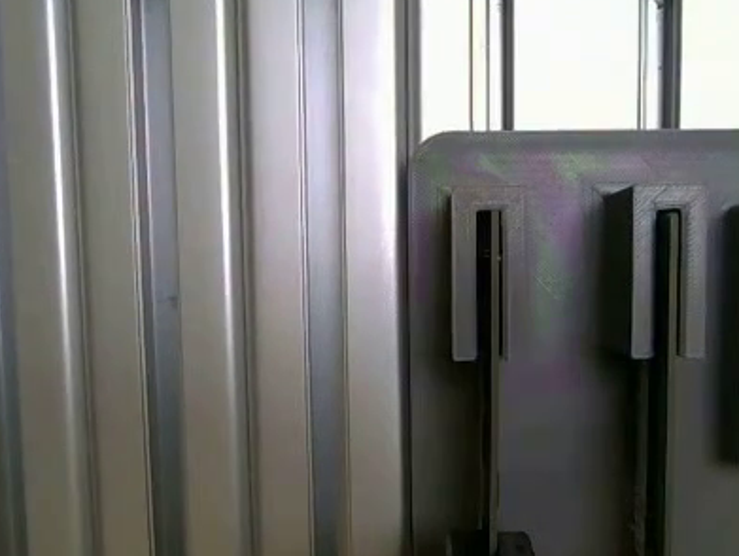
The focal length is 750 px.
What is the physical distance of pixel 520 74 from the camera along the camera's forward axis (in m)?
0.177

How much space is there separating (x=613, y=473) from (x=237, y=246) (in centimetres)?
10.5

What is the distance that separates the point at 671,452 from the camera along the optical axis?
0.152 meters

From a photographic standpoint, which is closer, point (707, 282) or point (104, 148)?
point (707, 282)

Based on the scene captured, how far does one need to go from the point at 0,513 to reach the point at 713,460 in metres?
0.175

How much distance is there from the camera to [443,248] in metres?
0.174

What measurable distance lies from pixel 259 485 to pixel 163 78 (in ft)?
0.332

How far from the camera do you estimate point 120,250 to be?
18.5 cm

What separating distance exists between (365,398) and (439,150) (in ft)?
0.200

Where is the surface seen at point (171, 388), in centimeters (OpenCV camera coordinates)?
(-4.9, 2.7, 18.6)

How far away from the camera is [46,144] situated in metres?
0.186

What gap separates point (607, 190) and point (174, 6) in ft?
0.360

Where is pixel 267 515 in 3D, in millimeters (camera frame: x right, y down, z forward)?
(-25, 59, 182)

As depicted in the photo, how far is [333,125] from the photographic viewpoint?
18.3 centimetres

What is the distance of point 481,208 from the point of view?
0.150 meters

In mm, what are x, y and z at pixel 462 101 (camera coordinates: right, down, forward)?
(22, -41, 178)

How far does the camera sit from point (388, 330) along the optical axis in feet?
0.586

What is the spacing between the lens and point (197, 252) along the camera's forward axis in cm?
18.4

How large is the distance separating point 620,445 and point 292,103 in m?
0.112
